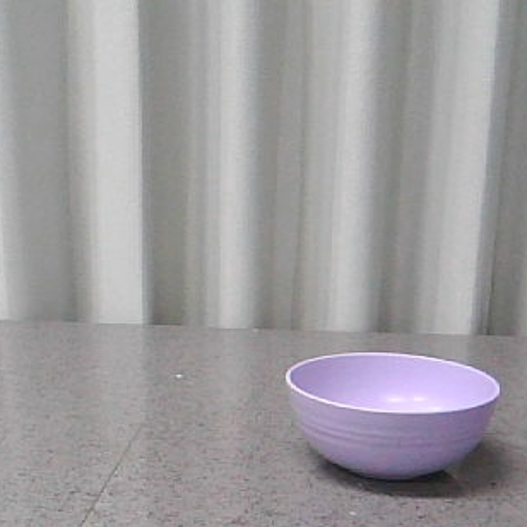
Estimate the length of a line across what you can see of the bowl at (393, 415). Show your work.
Physical size ~ 11.6 cm
Endpoints: (296, 415), (491, 415)
Size in pixels = 491 - 296 = 195 px
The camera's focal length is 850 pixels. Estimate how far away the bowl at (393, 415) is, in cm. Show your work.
Depth = focal length * physical size / size in pixels = 850 * 11.6 / 195 = 50.6 cm
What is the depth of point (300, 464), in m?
0.56
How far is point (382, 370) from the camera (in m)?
0.60
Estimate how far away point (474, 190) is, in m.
0.90
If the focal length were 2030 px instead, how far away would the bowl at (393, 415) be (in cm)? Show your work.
Depth = focal length * physical size / size in pixels = 2030 * 11.6 / 195 = 120.8 cm
